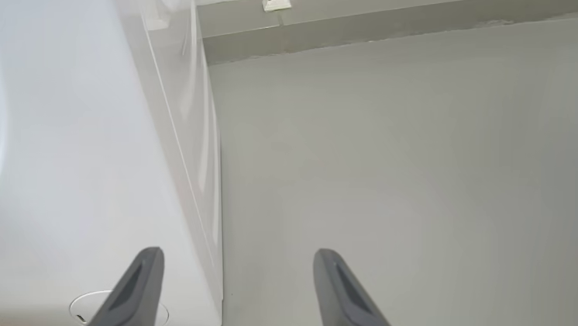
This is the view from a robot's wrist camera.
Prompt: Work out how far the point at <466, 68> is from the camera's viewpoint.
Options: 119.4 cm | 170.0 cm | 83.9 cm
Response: 83.9 cm

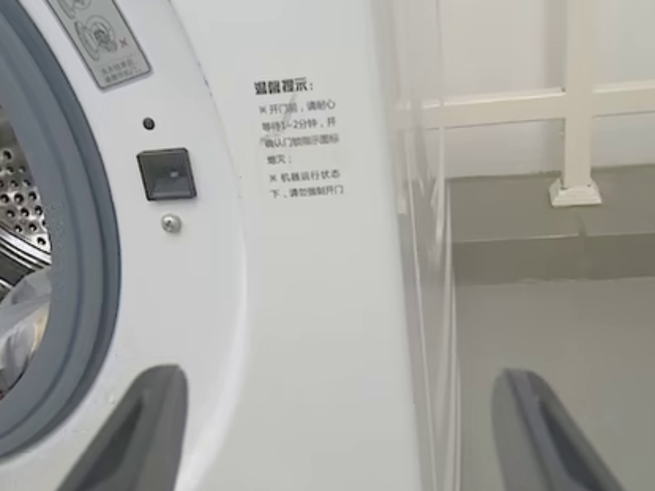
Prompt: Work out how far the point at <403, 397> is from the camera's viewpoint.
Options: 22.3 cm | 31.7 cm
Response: 31.7 cm

